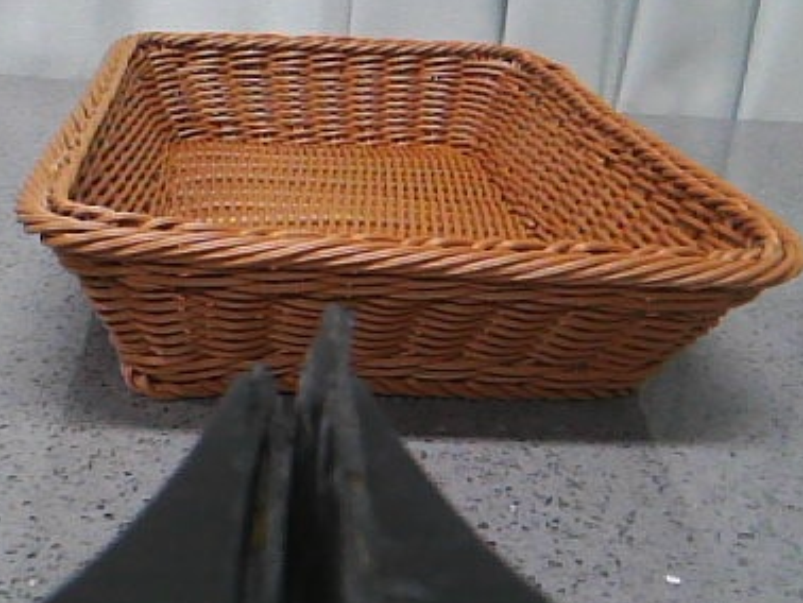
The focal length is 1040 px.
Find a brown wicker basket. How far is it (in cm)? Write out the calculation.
Position in the image: (415, 311)
Edge pixels: (18, 216), (774, 216)
Size in pixels = 774 - 18 = 756 px
Real size ≈ 24.0 cm
Distance from the camera = focal length * real size / size in pixels = 1040 * 24.0 / 756 = 33.0 cm
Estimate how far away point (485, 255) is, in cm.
29.2
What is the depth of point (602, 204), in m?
0.436
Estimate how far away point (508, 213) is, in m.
0.512
